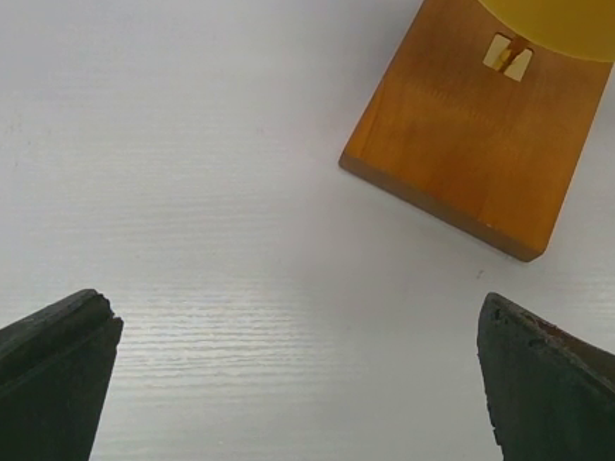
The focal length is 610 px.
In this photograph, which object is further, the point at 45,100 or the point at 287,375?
the point at 45,100

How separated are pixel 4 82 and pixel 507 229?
28.9 centimetres

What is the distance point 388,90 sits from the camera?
1.131 ft

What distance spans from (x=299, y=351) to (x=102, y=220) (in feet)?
0.409

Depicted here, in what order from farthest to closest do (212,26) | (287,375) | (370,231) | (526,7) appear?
(212,26), (370,231), (287,375), (526,7)

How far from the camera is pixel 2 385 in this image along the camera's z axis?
9.7cm

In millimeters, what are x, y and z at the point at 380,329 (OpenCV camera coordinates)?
(38, 52, 322)

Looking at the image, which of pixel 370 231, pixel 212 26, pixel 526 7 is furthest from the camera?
pixel 212 26

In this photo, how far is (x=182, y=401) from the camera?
0.300m

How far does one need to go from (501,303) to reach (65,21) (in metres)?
0.321

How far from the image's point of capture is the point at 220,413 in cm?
30.0

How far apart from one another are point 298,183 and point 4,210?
6.12 inches

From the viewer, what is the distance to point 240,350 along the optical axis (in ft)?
1.020

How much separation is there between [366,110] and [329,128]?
2.6 cm

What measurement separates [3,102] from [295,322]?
202 mm

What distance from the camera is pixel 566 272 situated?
34.4 cm

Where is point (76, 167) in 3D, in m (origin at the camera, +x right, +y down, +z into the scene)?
(-0.125, -0.034, 0.331)

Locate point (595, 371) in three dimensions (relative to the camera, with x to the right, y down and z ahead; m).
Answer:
(0.044, 0.021, 0.092)

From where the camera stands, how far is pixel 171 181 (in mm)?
335

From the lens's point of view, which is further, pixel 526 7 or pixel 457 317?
pixel 457 317

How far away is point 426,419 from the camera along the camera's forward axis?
0.311 metres

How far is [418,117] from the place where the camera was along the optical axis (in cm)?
34.2

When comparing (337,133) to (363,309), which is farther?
(337,133)
